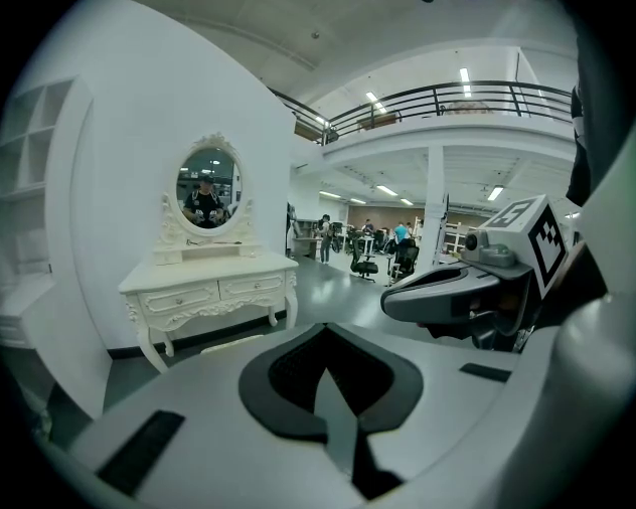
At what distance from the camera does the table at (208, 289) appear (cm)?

68 centimetres

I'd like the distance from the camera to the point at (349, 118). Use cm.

251 centimetres

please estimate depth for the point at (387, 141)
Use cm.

206 centimetres

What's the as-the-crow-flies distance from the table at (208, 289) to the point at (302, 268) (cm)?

250 centimetres

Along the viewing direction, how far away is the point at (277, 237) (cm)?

127 centimetres

